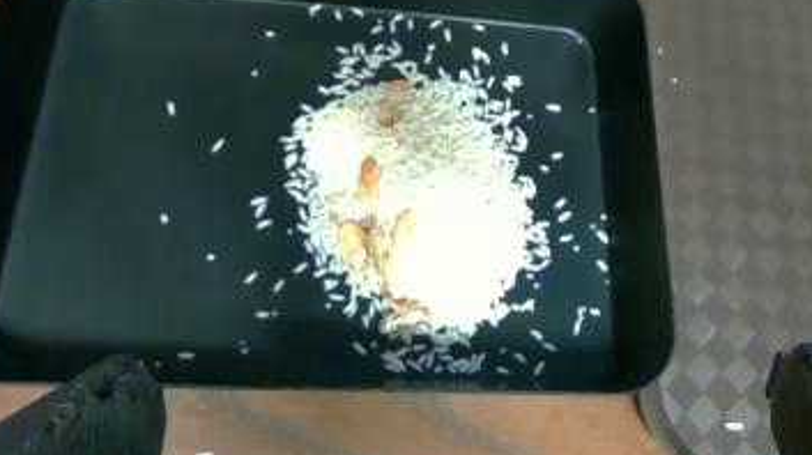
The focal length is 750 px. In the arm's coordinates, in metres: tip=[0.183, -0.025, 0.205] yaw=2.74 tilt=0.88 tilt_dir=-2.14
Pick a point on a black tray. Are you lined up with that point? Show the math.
Black tray: pixel (67, 281)
Spot straight below the gripper: (345, 427)
Gap right in the picture: about -0.112 m
Gap up in the picture: about 0.051 m
Picture right, in the arm's axes = (cos(yaw), sin(yaw)) = (cos(2.74), sin(2.74)) = (-0.920, 0.391)
Picture up, in the arm's axes = (-sin(yaw), cos(yaw)) = (-0.391, -0.920)
Move = gap right * picture right + gap up * picture up = -0.112 * (-0.920, 0.391) + 0.051 * (-0.391, -0.920) = (0.083, -0.091) m
Goal = tip + move = (0.183, -0.025) + (0.083, -0.091) = (0.266, -0.116) m
Distance to move = sqrt(0.083^2 + (-0.091)^2) = 0.123 m
Lined up (within 0.02 m)? 0.123 >= 0.02, so no
